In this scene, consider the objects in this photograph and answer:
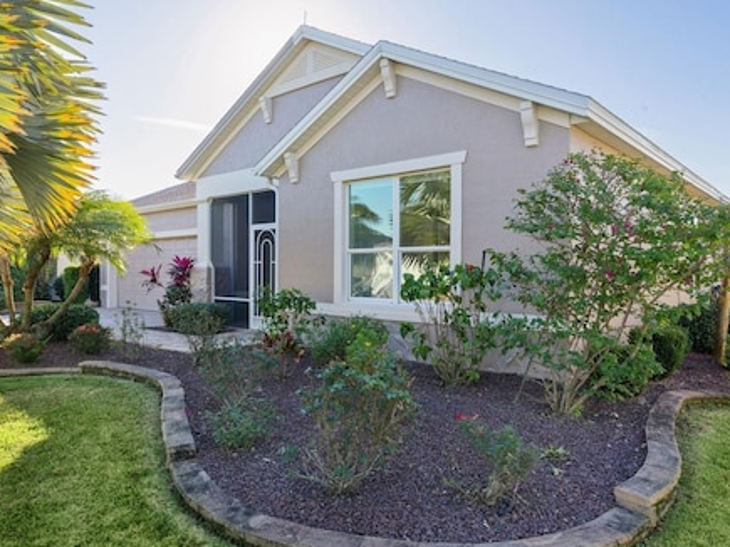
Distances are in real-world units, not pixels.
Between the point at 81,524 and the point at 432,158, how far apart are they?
6523mm

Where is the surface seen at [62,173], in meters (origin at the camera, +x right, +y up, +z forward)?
(-3.53, 1.17, 5.40)

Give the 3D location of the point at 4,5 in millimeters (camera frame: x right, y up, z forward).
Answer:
(-2963, 2197, 3797)

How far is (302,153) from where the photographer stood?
9.66 m

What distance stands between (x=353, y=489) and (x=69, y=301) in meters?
7.96

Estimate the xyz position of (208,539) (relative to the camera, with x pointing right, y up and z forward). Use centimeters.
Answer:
(-105, -178, 312)

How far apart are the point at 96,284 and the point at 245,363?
54.4 ft

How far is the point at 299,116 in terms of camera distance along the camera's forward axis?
12.1m

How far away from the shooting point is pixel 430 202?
7924mm

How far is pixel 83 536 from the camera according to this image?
3179 millimetres

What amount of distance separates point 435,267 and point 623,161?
3070 millimetres

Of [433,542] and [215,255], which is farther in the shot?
[215,255]

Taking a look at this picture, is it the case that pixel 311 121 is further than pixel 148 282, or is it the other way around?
pixel 148 282

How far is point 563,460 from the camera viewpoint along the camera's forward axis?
424 centimetres

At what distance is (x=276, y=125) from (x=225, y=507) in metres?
11.0

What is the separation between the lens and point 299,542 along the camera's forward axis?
114 inches

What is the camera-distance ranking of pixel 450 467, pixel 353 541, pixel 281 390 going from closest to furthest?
pixel 353 541 → pixel 450 467 → pixel 281 390

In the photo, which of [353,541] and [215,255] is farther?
[215,255]

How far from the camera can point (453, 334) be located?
276 inches

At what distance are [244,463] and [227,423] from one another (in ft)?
1.97

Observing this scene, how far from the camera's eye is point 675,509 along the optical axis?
3623 millimetres

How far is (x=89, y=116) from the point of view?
5.54 meters

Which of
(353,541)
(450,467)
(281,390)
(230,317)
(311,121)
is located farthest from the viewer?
(230,317)
